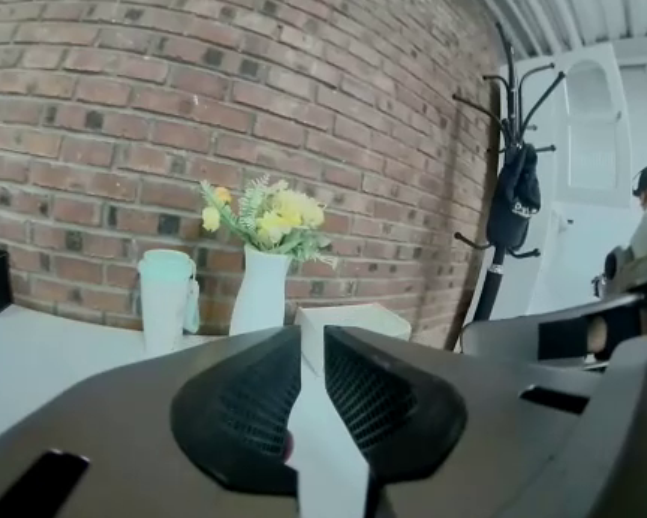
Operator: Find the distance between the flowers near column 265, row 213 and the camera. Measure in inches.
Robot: 12.4
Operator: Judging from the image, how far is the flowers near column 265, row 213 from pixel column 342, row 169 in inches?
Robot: 11.3
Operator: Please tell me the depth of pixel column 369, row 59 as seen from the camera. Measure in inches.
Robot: 18.2
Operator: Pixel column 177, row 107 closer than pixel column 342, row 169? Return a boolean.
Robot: True
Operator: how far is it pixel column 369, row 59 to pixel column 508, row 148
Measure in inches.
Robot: 18.8
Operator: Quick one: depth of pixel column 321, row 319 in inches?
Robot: 19.7
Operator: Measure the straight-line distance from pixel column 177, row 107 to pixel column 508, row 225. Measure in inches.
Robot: 33.2
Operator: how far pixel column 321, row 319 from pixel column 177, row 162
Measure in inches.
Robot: 17.3
